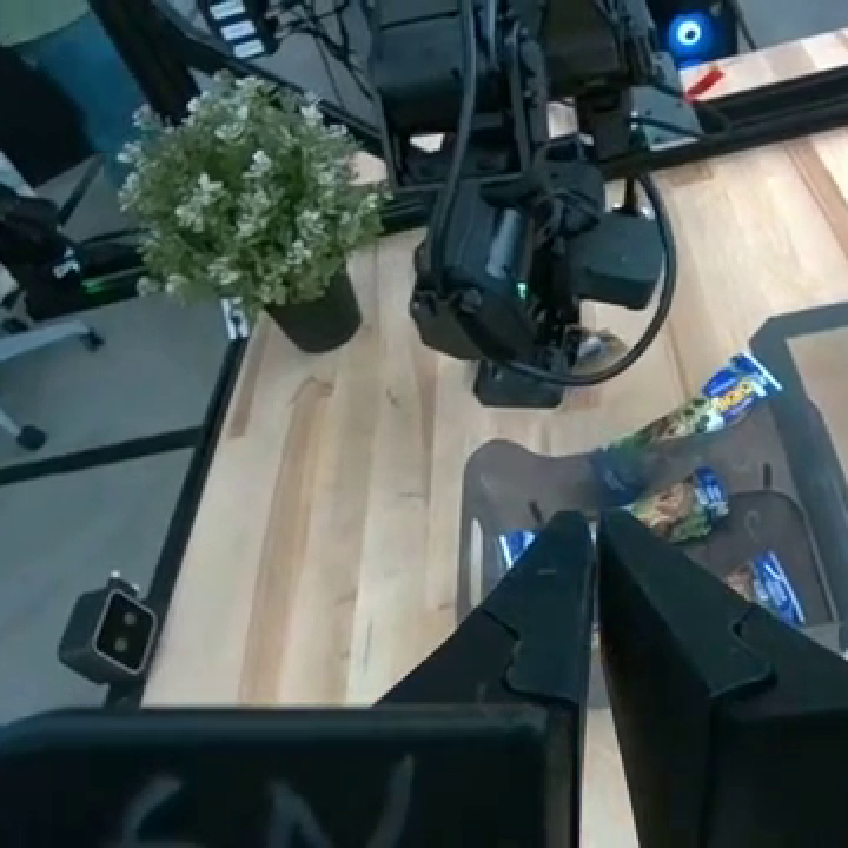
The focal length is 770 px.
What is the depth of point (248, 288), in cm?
54.4
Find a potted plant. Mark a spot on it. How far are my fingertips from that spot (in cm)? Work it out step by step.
Where the fingertips would meet: at (605, 547), depth ≈ 10.9 cm
Potted plant: at (246, 201), depth ≈ 51.6 cm
Forward = object depth - fingertip depth = 51.6 - 10.9 = 40.7 cm
Right of the fingertips ≈ -20.2 cm
Down from the fingertips ≈ -16.4 cm
Total distance = √(forward² + right² + down²) = √(40.7² + (-20.2)² + (-16.4)²) = 48.3 cm
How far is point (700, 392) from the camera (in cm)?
50.9
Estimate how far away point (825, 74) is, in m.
0.732
